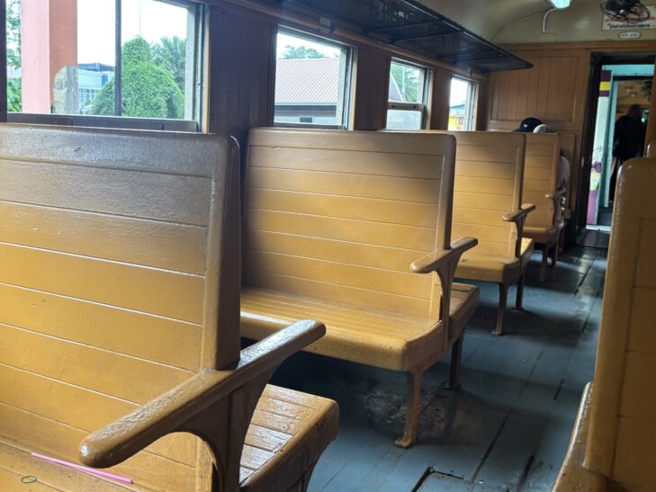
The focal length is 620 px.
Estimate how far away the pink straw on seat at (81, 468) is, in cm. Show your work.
Opposite edges: (30, 454), (133, 483)
True size: about 27.0 cm
Size in the image = sqrt((133 - 30)^2 + (483 - 454)^2) = 107 px
Distance = focal length * true size / size in the image = 620 * 27.0 / 107 = 156.4 cm
